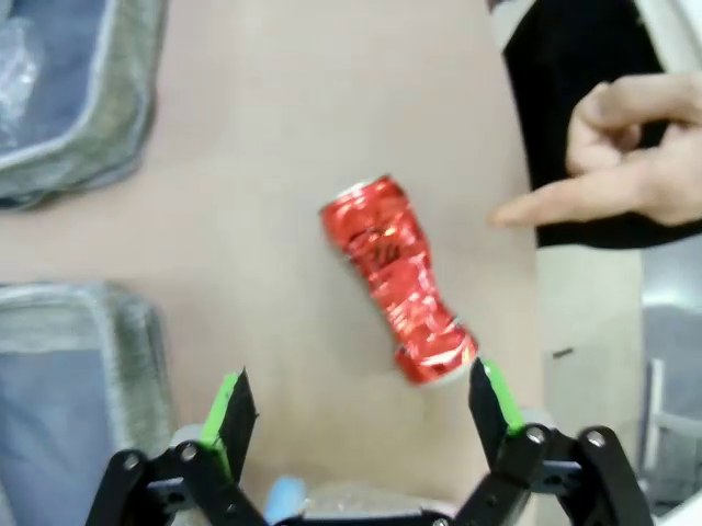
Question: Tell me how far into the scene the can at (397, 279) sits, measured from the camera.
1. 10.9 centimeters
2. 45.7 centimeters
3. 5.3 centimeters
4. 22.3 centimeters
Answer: 4.

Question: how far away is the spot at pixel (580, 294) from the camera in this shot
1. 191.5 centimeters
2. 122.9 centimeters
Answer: 2.

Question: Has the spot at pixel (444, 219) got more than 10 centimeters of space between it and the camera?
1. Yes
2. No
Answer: 1.

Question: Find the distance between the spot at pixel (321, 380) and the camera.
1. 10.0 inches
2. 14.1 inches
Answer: 1.

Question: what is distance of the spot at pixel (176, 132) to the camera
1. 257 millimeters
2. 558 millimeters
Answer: 1.

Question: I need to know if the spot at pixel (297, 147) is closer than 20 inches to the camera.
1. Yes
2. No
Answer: 1.

